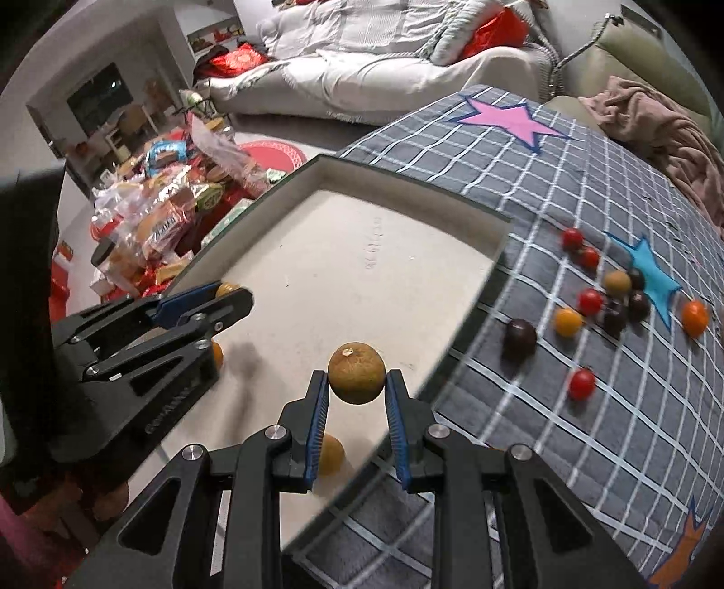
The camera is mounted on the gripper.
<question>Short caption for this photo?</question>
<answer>Robot gripper holding a small round fruit over a tray</answer>
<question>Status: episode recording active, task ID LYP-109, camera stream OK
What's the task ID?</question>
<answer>LYP-109</answer>
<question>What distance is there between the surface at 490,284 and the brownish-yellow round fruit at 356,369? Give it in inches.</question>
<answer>around 5.6in</answer>
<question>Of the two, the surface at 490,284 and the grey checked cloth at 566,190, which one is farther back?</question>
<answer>the grey checked cloth at 566,190</answer>
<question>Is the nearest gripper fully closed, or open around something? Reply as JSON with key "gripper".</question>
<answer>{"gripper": "open around something"}</answer>
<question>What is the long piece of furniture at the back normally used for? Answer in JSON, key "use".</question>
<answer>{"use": "sitting"}</answer>
